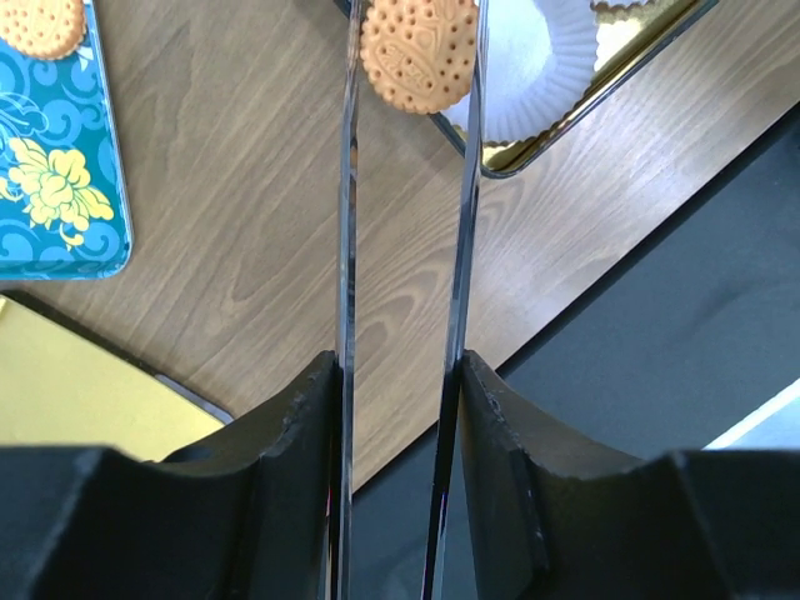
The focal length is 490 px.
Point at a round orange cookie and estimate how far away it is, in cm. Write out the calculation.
Location: (419, 55)
Edge pixels: (360, 57), (474, 57)
Apparent size = 474 − 360 = 114 px
True size ≈ 4.2 cm
Distance = focal length × true size / apparent size = 490 × 4.2 / 114 = 18.1 cm
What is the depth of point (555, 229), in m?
0.263
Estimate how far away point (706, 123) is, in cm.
24.3
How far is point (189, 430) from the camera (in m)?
0.314
